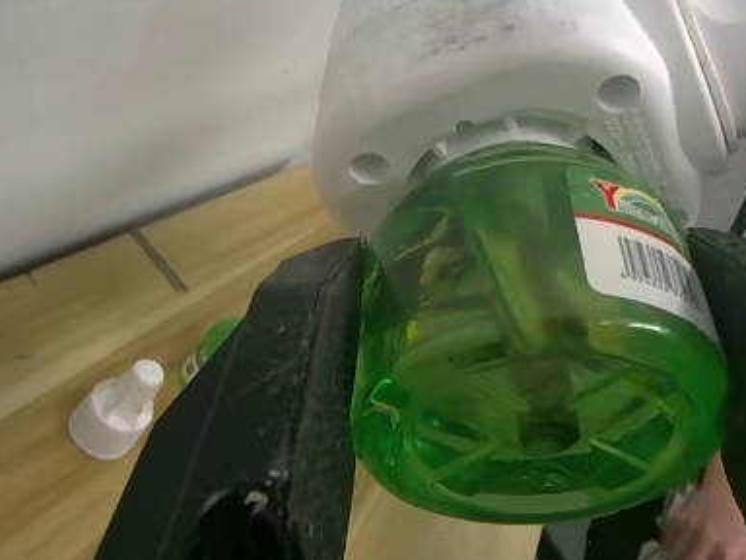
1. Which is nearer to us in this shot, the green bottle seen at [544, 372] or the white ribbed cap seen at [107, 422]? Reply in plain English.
Pretty sure it's the green bottle.
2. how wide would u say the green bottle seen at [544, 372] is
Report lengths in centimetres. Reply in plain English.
Approximately 3.8 centimeters.
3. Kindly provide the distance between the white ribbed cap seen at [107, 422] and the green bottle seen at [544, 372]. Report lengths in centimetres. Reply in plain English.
Around 29.3 centimeters, point to point.
